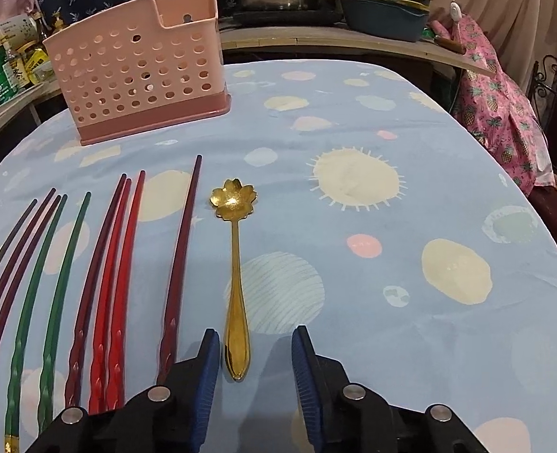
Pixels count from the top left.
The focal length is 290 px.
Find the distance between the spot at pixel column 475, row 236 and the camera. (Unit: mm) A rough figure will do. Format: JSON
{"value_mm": 161}
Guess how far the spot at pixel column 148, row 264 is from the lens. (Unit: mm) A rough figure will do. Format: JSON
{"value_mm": 156}
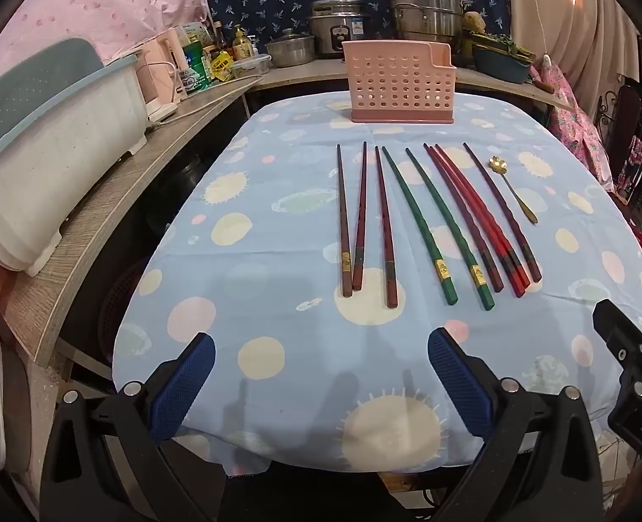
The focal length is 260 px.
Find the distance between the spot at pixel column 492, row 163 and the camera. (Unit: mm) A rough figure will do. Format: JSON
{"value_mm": 270}
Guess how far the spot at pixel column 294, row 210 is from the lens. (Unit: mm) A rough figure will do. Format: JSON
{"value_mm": 270}
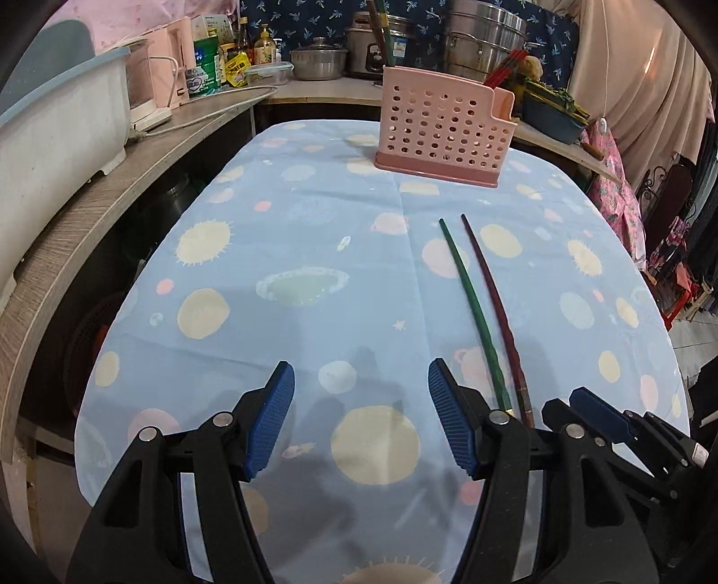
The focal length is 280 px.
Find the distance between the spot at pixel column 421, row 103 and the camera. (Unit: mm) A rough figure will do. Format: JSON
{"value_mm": 275}
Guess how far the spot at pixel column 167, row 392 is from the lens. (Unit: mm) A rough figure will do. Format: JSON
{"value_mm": 152}
